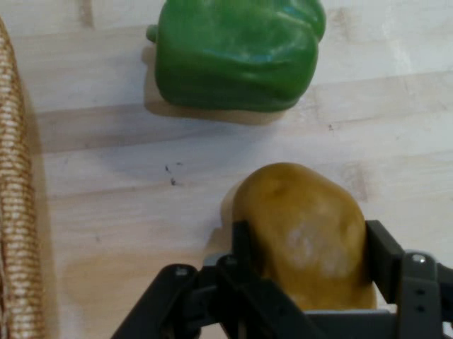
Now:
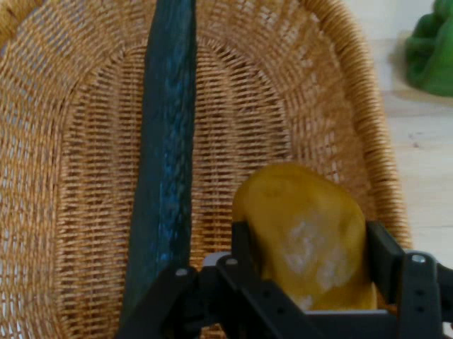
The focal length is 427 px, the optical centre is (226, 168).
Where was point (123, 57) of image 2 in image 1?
out of view
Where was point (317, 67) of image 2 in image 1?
out of view
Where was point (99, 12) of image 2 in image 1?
out of view
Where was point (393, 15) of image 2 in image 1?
out of view
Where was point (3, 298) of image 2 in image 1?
out of view
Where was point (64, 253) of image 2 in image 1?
out of view
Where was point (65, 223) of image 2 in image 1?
out of view
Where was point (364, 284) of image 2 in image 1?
moved
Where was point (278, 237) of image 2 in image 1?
moved
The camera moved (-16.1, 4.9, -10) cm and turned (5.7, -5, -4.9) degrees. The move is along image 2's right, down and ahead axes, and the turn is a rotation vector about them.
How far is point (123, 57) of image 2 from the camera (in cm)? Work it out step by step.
In image 1: out of view, so can't triangulate
Depth by eye ≈ 34.6 cm
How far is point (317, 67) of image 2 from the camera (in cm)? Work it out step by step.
In image 1: out of view, so can't triangulate
Depth by eye ≈ 32.2 cm
